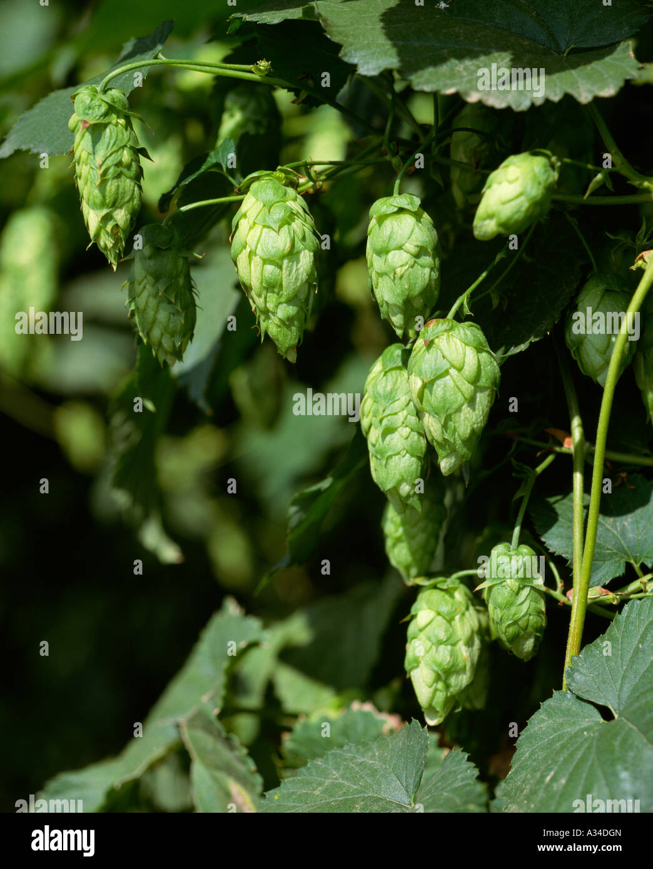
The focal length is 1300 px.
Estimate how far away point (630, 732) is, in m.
0.265
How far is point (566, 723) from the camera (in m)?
0.278
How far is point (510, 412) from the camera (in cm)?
32.9
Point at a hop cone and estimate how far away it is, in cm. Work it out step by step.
Location: (276, 259)
Edges: (266, 172), (289, 360)
Apparent span = √((289 - 266)² + (360 - 172)²) = 189 px
Real span ≈ 4.1 cm
Depth = focal length · real span / apparent span = 1300 · 4.1 / 189 = 28.2 cm
